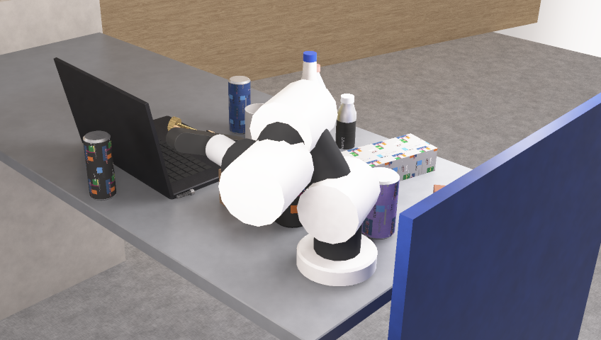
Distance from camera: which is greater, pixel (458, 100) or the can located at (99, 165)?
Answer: pixel (458, 100)
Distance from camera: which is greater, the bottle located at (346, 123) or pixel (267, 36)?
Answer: pixel (267, 36)
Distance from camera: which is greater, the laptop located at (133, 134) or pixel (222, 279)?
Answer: the laptop located at (133, 134)
